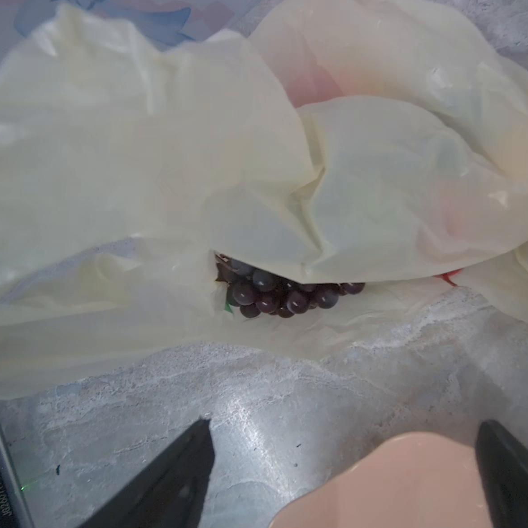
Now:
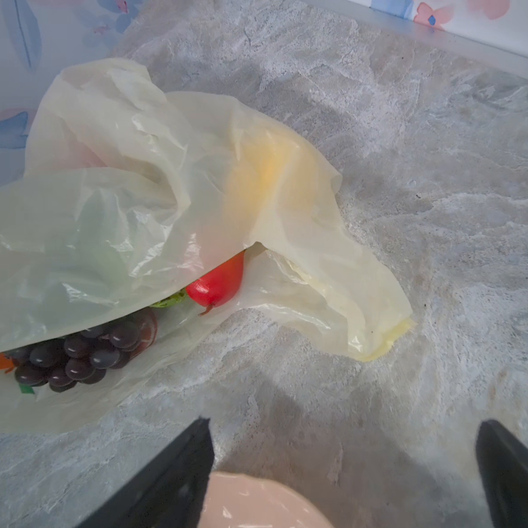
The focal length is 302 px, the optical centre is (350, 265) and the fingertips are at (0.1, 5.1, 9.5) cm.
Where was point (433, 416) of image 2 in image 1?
out of view
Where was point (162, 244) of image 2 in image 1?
[502, 213]
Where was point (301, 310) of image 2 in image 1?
[527, 302]
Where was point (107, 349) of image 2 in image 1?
[333, 291]
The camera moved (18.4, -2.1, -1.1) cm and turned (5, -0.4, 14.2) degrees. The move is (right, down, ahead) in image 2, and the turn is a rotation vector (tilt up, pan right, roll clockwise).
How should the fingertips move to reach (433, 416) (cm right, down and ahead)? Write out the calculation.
Match in image 1: out of view, so can't triangulate
Estimated depth ≈ 21.0 cm
Right of the camera ≈ 5.8 cm
Down from the camera ≈ 9.9 cm
From the fingertips = (right, down, depth) − fingertips = (5.8, 9.9, 21.0) − (0.1, 5.1, 9.5) = (5.7, 4.8, 11.5) cm
Between the fingers? no
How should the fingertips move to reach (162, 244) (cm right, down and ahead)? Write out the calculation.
Match in image 1: (502, 213)
Lens distortion: small
With the camera's turn undone = (502, 213) rotated by (-5, 0.4, -14.2) degrees = (488, 204)
Shift in x = 488 − 162 = 326 px
Pixels from centre = 488 − 350 = 138 px
Depth = (focal length × move right − pixels from centre × move ahead) ÷ shift = (302 × 18.4 − 138 × (-1.1)) ÷ 326 = (5556.8 − (-151.8)) ÷ 326 = 5708.6 ÷ 326 = 17.5 cm
Right of the camera ≈ -10.8 cm
Down from the camera ≈ -1.1 cm
From the fingertips = (right, down, depth) − fingertips = (-10.8, -1.1, 17.5) − (0.1, 5.1, 9.5) = (-10.9, -6.2, 8.0) cm
Between the fingers? no
